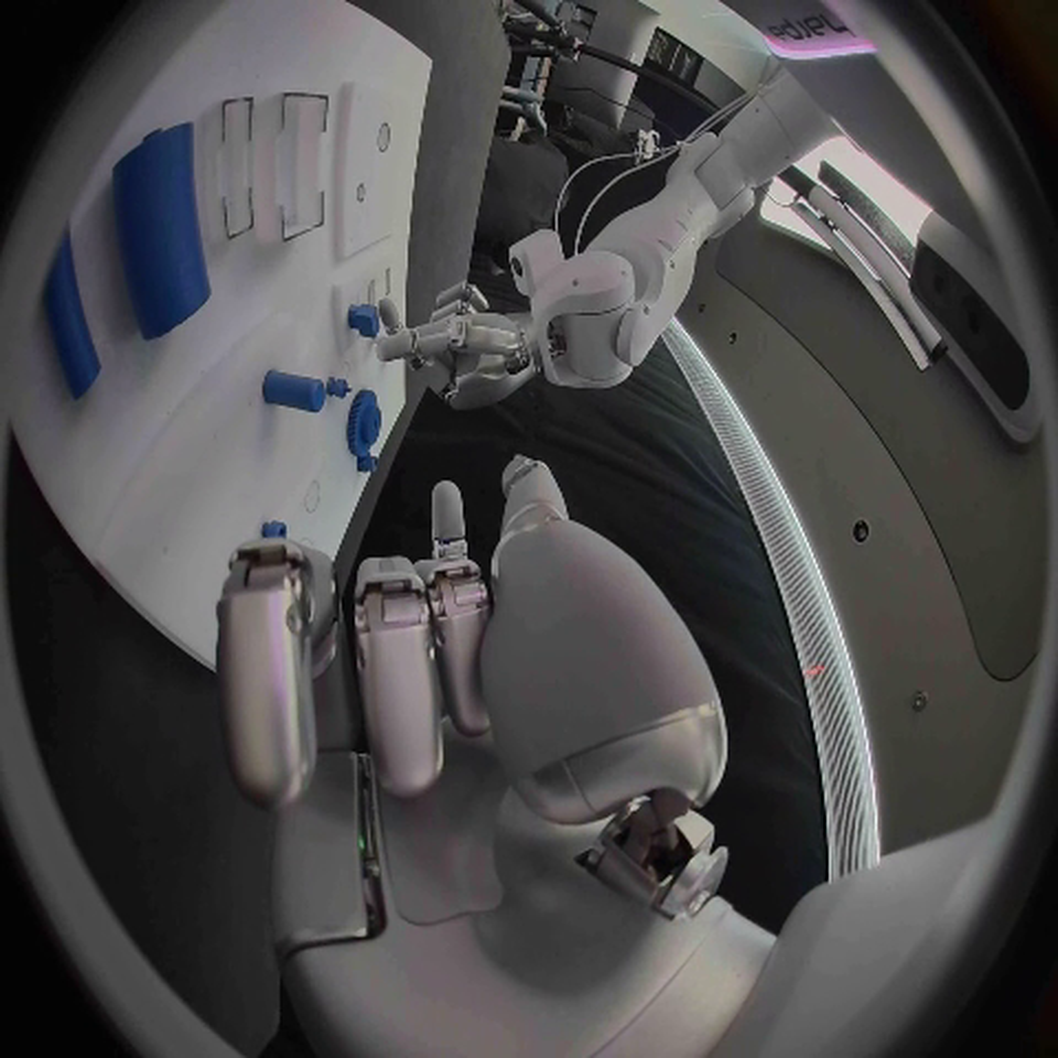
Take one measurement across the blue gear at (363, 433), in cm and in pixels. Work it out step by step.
True size ≈ 7.4 cm
Edges: (363, 391), (363, 470)
Size in pixels = 470 - 391 = 79 px
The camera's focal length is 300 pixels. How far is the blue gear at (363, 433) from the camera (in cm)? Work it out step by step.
Distance from the camera = focal length * true size / size in pixels = 300 * 7.4 / 79 = 28.1 cm
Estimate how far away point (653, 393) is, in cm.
167.3
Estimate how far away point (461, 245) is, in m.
0.531
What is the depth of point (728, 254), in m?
1.692
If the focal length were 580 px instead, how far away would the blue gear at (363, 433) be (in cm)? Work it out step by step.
Distance from the camera = focal length * true size / size in pixels = 580 * 7.4 / 79 = 54.3 cm
